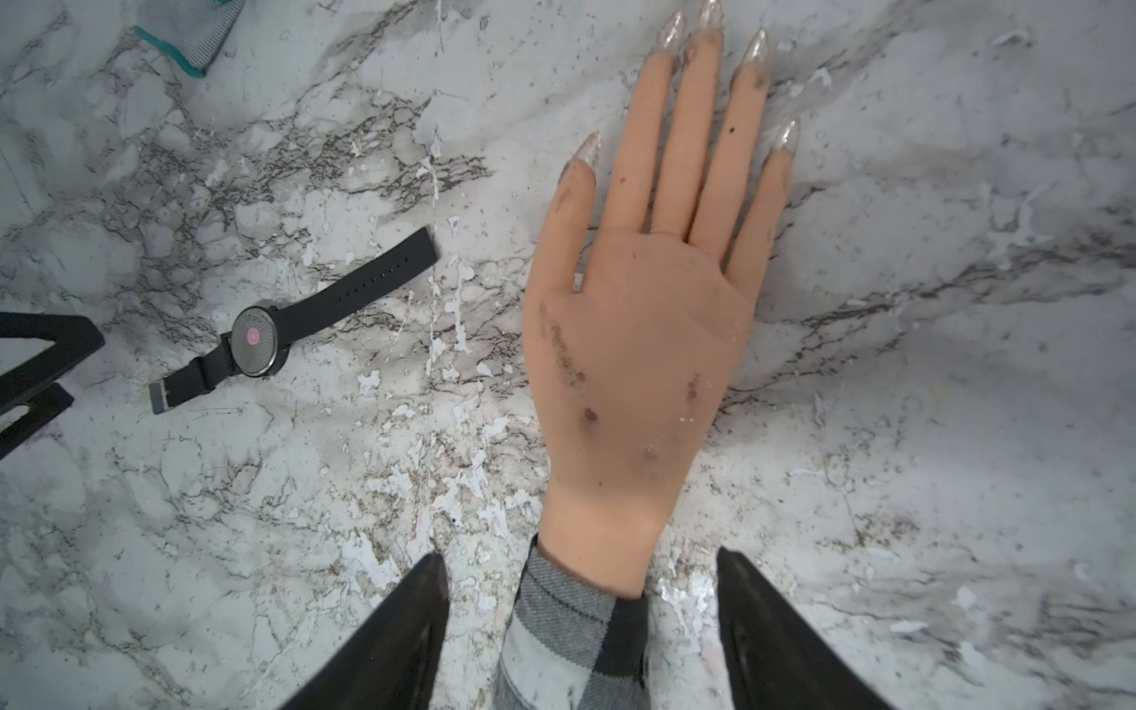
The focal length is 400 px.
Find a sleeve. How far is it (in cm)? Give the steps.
Position in the image: (565, 632)
Edges: (509, 621), (648, 621)
Span in pixels = 648 - 509 = 139 px
True span ≈ 5.1 cm
Depth = focal length · true span / span in pixels = 400 · 5.1 / 139 = 14.7 cm
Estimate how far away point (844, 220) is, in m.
0.160
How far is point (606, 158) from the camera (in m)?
0.188
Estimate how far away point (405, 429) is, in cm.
21.6
